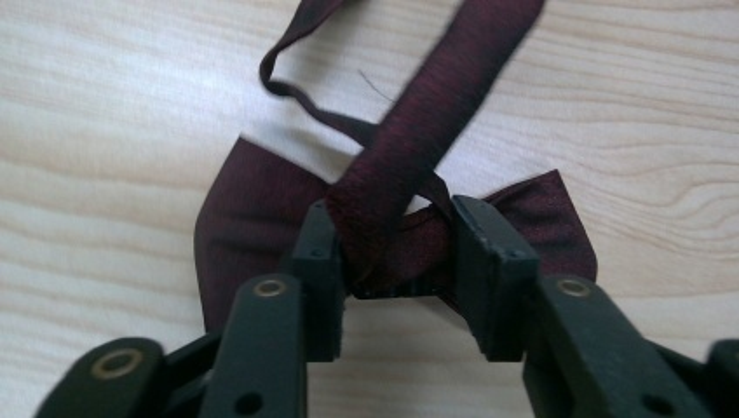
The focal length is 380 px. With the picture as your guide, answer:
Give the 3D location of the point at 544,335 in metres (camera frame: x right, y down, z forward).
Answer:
(0.031, 0.022, 0.067)

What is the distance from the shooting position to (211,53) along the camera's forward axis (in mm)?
124

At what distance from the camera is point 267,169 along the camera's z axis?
0.101m

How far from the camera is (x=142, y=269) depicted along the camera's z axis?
0.121m

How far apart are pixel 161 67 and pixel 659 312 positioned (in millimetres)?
189

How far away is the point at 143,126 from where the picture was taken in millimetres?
122

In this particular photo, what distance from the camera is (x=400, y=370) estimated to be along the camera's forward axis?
0.410ft

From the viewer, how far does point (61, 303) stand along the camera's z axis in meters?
0.120

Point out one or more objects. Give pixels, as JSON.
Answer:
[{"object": "dark red bow tie", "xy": [253, 216]}]

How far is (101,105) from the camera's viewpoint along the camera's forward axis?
0.121 m

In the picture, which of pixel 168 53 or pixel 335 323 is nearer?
pixel 335 323

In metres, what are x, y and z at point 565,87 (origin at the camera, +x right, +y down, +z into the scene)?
(0.069, -0.042, 0.131)

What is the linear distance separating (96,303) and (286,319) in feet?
0.311

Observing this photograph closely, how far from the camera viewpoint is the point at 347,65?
127mm

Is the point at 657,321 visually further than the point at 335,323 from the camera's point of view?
Yes

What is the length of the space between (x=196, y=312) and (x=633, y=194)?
0.500 ft

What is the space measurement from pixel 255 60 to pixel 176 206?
5.4 cm
